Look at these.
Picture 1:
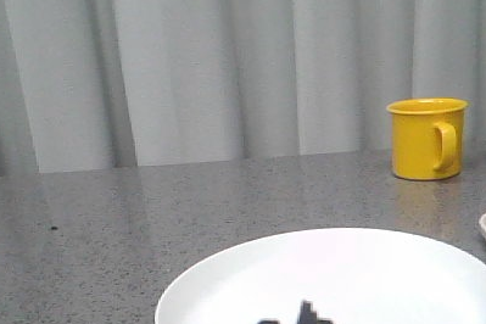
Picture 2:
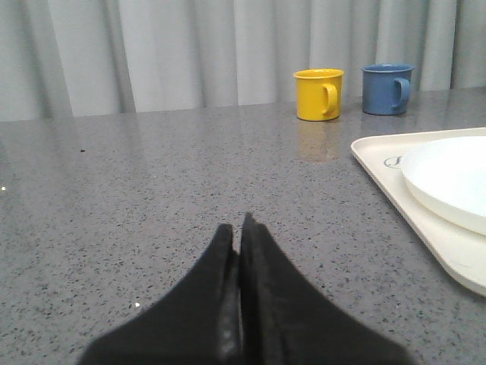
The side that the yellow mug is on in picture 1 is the right.
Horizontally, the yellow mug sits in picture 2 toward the right.
